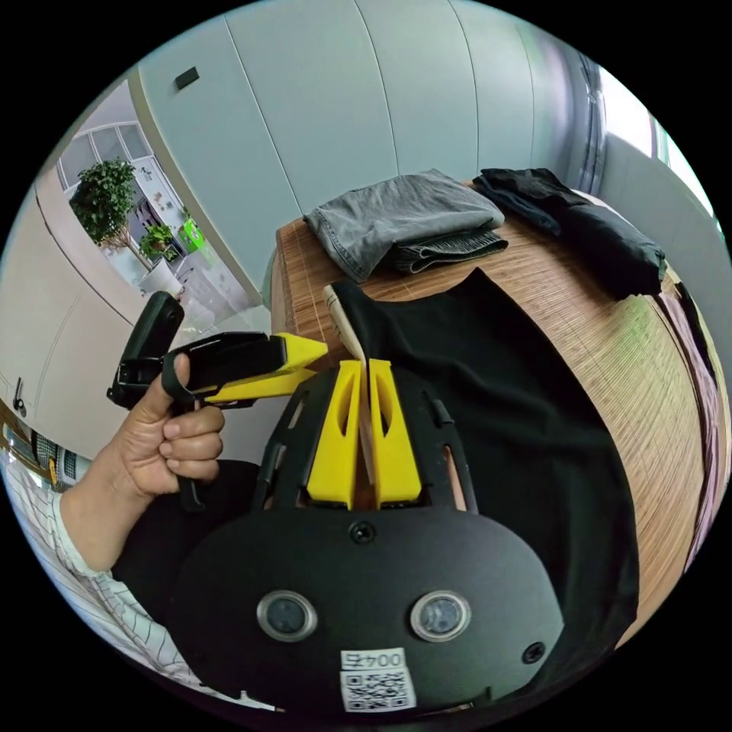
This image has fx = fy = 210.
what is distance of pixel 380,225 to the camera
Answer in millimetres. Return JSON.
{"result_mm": 382}

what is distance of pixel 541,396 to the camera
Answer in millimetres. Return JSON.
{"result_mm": 212}

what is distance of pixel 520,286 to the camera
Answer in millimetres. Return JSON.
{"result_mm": 313}

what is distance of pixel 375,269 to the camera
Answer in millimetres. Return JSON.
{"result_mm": 376}

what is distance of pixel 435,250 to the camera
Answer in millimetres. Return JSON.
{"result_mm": 306}

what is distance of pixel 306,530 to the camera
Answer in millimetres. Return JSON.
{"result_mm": 45}

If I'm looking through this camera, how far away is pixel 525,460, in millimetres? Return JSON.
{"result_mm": 185}

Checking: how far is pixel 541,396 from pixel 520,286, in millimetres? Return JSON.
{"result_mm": 222}

